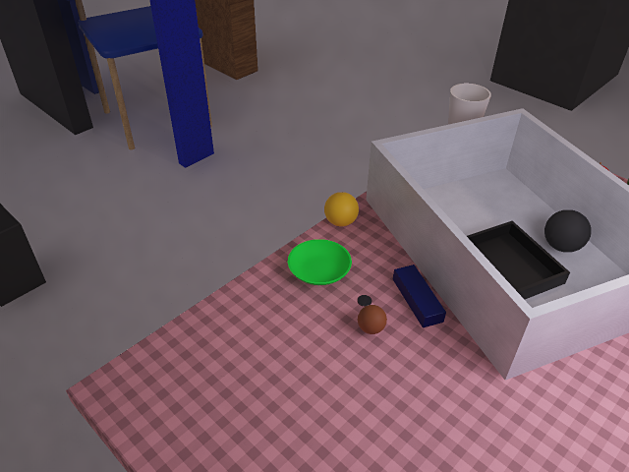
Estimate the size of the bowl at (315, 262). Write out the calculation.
Real size: about 9.5 cm
Endpoints: (288, 262), (351, 262)
Size in pixels = 351 - 288 = 63 px
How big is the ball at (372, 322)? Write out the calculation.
Real size: about 3.7 cm
Endpoints: (372, 305), (372, 333)
Size in pixels = 333 - 305 = 28 px
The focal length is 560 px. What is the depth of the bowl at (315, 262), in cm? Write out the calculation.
Depth = focal length * real size / size in pixels = 560 * 9.5 / 63 = 84.4 cm
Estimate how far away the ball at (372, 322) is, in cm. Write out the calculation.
Depth = focal length * real size / size in pixels = 560 * 3.7 / 28 = 74.0 cm
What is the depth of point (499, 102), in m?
2.924
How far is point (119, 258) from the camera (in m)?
2.027
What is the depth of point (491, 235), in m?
0.904
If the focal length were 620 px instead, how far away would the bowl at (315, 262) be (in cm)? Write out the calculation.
Depth = focal length * real size / size in pixels = 620 * 9.5 / 63 = 93.5 cm
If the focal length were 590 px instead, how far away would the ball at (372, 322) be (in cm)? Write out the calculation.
Depth = focal length * real size / size in pixels = 590 * 3.7 / 28 = 78.0 cm
